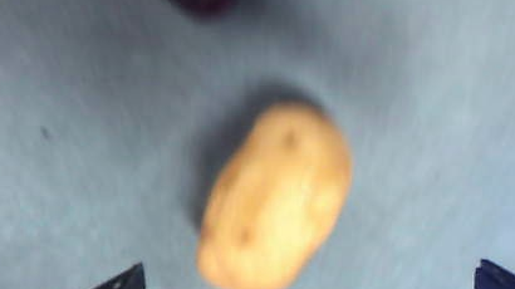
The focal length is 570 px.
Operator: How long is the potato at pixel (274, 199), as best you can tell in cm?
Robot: 9.2
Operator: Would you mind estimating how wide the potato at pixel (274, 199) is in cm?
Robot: 5.7
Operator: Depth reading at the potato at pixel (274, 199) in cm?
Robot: 24.5
